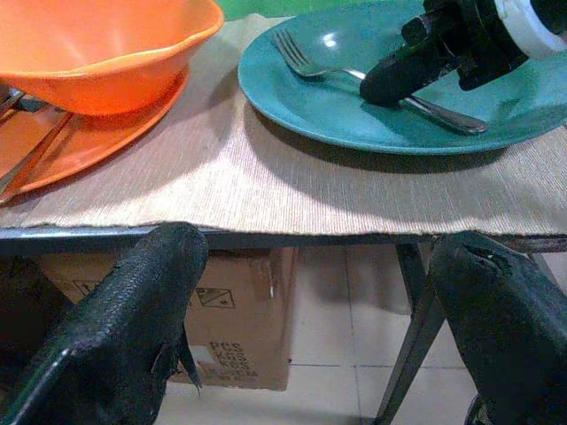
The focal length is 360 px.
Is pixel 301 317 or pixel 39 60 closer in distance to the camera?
pixel 39 60

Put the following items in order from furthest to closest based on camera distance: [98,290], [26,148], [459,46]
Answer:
[26,148]
[459,46]
[98,290]

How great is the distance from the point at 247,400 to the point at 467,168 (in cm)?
68.4

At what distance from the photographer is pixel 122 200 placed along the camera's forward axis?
0.688ft

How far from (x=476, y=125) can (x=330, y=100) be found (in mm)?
97

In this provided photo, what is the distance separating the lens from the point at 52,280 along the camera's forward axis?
1.638 ft

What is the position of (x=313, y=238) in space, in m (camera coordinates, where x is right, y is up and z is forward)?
(0.014, -0.014, 0.188)

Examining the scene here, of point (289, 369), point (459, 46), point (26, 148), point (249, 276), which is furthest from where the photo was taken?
point (289, 369)

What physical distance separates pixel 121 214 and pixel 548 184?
23.2 cm

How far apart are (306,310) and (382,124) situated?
0.656 meters

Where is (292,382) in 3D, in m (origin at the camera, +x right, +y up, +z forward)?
(0.013, -0.350, 0.744)

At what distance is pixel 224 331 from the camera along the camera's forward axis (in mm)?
560

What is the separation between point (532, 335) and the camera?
0.205 ft

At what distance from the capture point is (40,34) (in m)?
0.273

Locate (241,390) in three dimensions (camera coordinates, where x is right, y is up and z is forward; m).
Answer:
(-0.092, -0.364, 0.738)

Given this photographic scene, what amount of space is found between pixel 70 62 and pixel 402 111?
10.12 inches

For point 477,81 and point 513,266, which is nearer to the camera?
point 513,266

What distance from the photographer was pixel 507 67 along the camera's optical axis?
17.9cm

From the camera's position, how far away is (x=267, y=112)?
0.206 meters

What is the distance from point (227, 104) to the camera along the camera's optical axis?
0.884ft

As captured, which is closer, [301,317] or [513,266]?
[513,266]

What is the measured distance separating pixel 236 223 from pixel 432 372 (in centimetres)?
70.8

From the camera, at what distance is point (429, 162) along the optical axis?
0.209 metres
